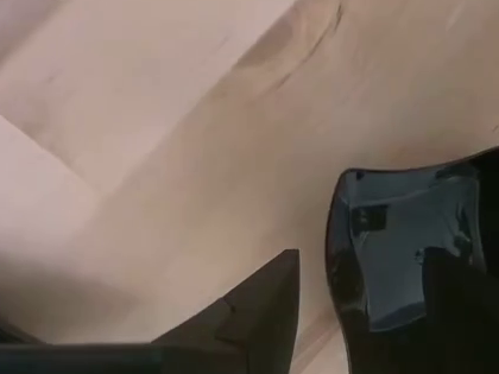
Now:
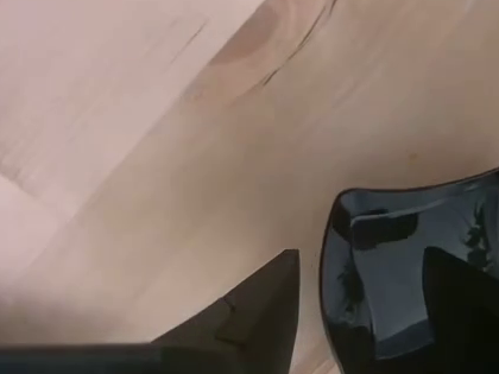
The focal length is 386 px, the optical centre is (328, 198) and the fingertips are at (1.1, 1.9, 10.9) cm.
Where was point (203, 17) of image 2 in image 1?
[230, 28]
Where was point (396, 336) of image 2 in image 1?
[388, 316]
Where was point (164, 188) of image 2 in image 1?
[190, 171]
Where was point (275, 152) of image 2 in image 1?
[287, 142]
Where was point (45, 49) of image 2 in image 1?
[100, 50]
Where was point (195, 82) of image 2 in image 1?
[221, 82]
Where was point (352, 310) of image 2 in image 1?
[351, 293]
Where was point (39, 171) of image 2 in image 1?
[86, 154]
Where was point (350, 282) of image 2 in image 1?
[350, 264]
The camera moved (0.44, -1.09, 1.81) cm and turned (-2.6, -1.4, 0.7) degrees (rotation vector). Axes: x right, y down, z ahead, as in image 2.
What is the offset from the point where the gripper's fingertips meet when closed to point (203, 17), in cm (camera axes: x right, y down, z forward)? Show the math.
Match in image 1: (230, 28)
Lens distortion: small
Corrected for the turn = (230, 28) rotated by (2.6, 1.4, -0.7) degrees = (236, 9)
Shift in x = 236 − 203 = 33 px
Pixels from centre = 236 − 328 = -92 px
Depth = (focal length × move right − pixels from centre × move ahead) / shift = (386 × 0.44 − (-92) × 1.81) / 33 = (169.84 − (-166.52)) / 33 = 336.36 / 33 = 10.2 cm
Right of the camera = (x − centre x) × depth / focal length = (203 − 328) × 10.2 / 386 = -3.3 cm
Down from the camera = (y − centre y) × depth / focal length = (17 − 198) × 10.2 / 386 = -4.8 cm
From the fingertips = (right, down, depth) − fingertips = (-3.3, -4.8, 10.2) − (1.1, 1.9, 10.9) = (-4.4, -6.7, -0.7) cm
Would the fingertips close on that exact spot? no
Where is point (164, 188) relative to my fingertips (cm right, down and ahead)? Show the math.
Match in image 1: (190, 171)
Lens distortion: small
Corrected for the turn = (190, 171) rotated by (2.6, 1.4, -0.7) degrees = (200, 155)
Shift in x = 200 − 164 = 36 px
Pixels from centre = 200 − 328 = -128 px
Depth = (focal length × move right − pixels from centre × move ahead) / shift = (386 × 0.44 − (-128) × 1.81) / 36 = (169.84 − (-231.68)) / 36 = 401.52 / 36 = 11.2 cm
Right of the camera = (x − centre x) × depth / focal length = (164 − 328) × 11.2 / 386 = -4.8 cm
Down from the camera = (y − centre y) × depth / focal length = (188 − 198) × 11.2 / 386 = -0.3 cm
From the fingertips = (right, down, depth) − fingertips = (-4.8, -0.3, 11.2) − (1.1, 1.9, 10.9) = (-5.9, -2.2, 0.3) cm
Would the fingertips close on that exact spot? no
